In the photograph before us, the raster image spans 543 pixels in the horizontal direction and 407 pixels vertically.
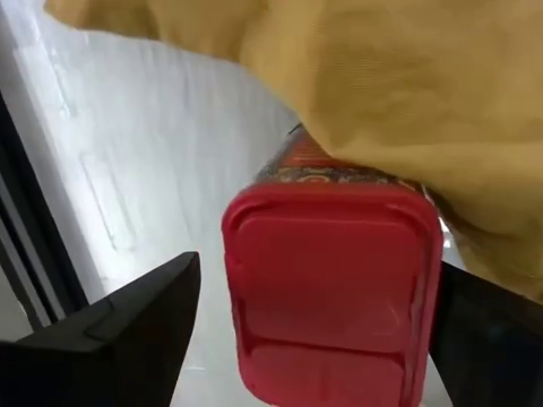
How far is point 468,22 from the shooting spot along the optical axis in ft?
0.338

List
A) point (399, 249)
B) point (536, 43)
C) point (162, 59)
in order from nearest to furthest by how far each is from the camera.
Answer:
point (399, 249) < point (536, 43) < point (162, 59)

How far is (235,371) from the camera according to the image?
0.209 meters

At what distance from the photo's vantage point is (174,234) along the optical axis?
0.593ft

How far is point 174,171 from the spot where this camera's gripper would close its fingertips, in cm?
8.7

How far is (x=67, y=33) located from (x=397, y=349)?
171 mm

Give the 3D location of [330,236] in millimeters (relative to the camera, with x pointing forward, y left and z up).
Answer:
(72, -12, -7)

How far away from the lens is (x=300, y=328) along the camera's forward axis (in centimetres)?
8.2

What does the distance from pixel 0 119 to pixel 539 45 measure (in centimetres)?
21.8

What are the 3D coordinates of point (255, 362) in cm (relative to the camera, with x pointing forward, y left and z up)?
(8.9, 0.4, -3.9)

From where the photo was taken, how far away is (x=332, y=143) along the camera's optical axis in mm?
92

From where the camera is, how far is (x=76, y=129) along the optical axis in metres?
0.171

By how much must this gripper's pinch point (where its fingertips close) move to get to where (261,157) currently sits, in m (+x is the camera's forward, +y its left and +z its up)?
(0.045, 0.015, 0.039)

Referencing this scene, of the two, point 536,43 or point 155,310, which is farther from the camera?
point 536,43

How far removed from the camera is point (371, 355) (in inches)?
3.14

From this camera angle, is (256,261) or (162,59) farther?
(162,59)

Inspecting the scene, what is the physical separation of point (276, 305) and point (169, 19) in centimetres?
10.6

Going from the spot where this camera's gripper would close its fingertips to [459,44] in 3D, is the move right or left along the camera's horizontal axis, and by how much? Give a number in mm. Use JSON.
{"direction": "right", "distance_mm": 42}

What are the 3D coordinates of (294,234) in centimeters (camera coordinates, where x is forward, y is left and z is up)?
(7.3, -0.5, -0.6)

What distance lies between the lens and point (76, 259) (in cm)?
20.3

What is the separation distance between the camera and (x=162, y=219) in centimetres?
17.9

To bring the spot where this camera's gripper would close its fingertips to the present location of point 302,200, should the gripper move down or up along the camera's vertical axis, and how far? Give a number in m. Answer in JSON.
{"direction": "up", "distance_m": 0.021}

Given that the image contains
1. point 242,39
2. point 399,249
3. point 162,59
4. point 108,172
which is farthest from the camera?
point 108,172

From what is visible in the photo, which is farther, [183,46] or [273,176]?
[183,46]

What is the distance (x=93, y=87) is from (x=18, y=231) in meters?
0.088

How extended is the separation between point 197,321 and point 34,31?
0.518ft

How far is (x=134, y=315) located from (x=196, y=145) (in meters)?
0.105
